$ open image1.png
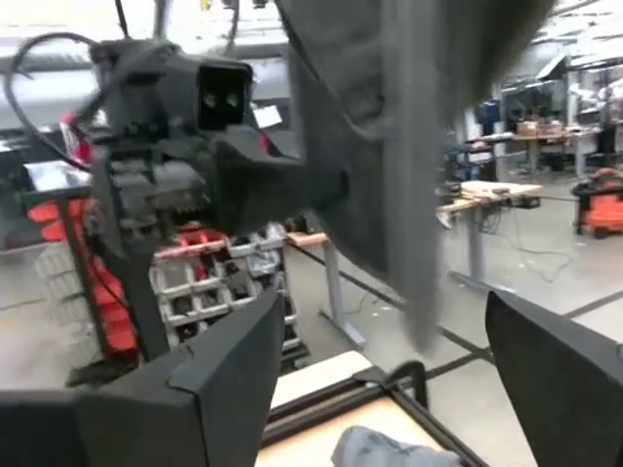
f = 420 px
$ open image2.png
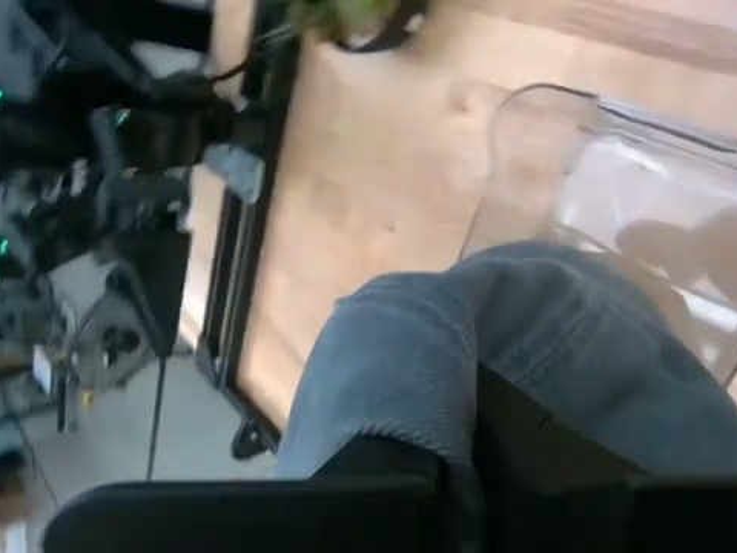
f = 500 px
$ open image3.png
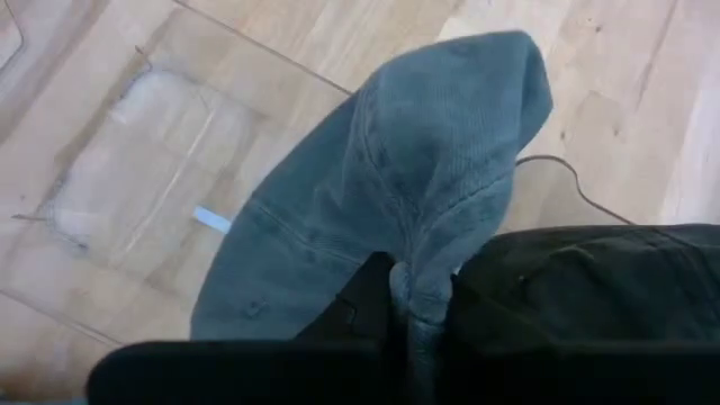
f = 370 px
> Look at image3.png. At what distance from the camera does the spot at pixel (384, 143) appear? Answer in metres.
0.12 m.
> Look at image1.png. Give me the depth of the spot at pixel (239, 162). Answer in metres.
0.25 m.
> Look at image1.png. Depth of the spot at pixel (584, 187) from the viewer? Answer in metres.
4.15 m.
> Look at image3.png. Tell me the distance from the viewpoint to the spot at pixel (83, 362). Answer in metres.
0.24 m.
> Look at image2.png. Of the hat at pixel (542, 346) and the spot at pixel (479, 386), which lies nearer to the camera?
The spot at pixel (479, 386).
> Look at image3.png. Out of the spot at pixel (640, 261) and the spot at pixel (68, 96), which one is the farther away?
The spot at pixel (68, 96).
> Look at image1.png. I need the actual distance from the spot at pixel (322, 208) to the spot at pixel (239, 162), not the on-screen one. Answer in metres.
0.06 m.
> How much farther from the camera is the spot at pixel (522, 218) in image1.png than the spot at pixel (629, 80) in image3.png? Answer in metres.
4.76 m.
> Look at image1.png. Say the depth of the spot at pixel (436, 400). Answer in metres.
2.08 m.
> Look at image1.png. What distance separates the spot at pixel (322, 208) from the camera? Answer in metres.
0.24 m.
